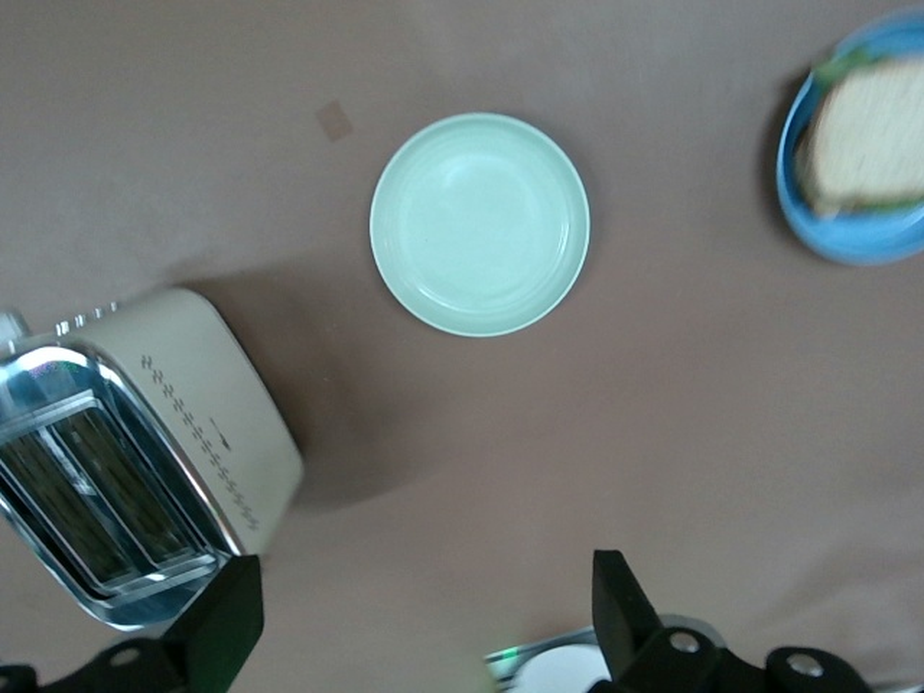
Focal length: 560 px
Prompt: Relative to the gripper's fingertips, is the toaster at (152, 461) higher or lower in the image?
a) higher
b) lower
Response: a

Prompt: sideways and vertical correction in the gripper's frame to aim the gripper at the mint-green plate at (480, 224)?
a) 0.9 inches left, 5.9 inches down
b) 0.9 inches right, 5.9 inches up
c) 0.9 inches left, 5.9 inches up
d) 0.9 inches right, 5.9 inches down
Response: b

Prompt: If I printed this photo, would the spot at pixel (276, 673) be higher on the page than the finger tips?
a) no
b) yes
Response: a

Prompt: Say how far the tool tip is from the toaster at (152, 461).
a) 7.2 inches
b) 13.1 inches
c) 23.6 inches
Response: b

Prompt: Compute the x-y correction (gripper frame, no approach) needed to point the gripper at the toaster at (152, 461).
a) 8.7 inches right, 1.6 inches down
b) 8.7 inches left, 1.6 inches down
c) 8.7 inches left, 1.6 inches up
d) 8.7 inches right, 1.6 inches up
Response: b

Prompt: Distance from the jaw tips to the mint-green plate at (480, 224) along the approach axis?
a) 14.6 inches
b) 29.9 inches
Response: a

